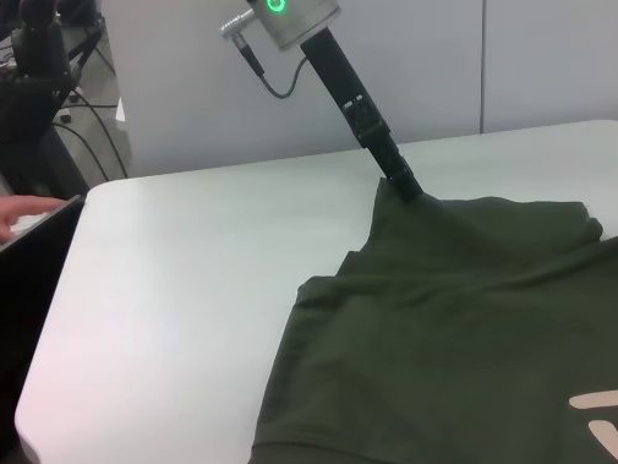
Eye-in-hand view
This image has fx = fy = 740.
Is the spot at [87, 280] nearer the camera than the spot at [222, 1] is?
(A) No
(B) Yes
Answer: B
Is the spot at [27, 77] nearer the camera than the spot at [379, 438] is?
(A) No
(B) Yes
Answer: A
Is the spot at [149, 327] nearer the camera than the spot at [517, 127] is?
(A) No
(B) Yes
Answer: B
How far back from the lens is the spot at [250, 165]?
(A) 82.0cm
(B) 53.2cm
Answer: A
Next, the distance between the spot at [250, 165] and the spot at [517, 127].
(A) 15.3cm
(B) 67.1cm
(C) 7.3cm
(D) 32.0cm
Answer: D
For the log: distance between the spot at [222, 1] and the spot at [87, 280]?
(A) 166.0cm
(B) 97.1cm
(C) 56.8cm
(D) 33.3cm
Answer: D
